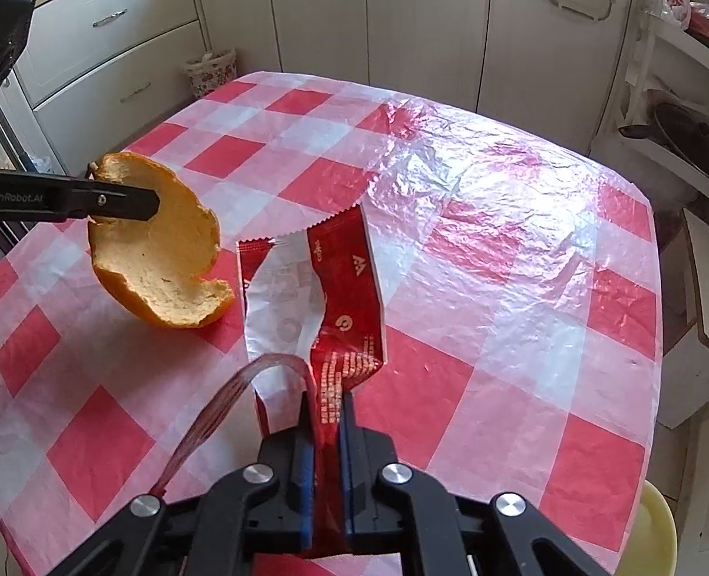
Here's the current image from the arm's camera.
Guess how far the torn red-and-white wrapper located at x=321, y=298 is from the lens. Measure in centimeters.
About 14.9 cm
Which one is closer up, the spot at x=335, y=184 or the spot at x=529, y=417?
The spot at x=529, y=417
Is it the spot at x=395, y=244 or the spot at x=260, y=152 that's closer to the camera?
The spot at x=395, y=244
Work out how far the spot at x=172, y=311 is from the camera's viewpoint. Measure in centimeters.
About 15.8 cm
